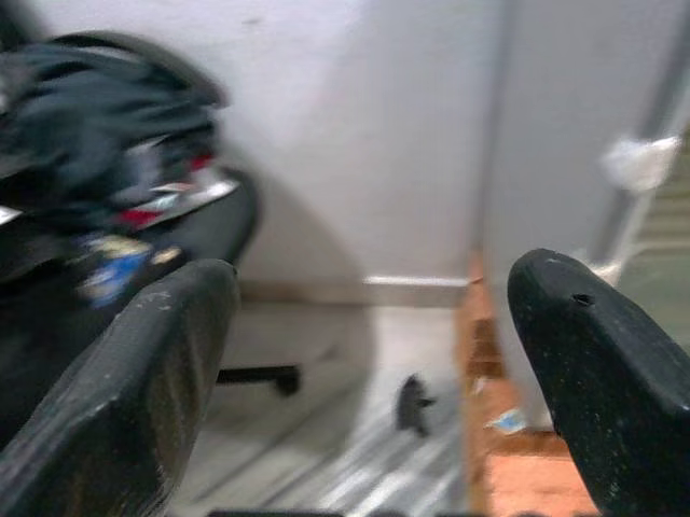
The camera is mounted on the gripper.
The 3D distance between pixel x=256, y=133 and pixel x=621, y=492 comes to 861 millimetres.
Looking at pixel x=621, y=492 and pixel x=474, y=127, the camera sits closer to pixel x=621, y=492.
Pixel x=242, y=149 and pixel x=474, y=127 are 449 millimetres apart.
In camera coordinates, pixel x=599, y=452 has a depth of 69 millimetres.
Pixel x=242, y=149 appears at a camera distance of 874 millimetres.
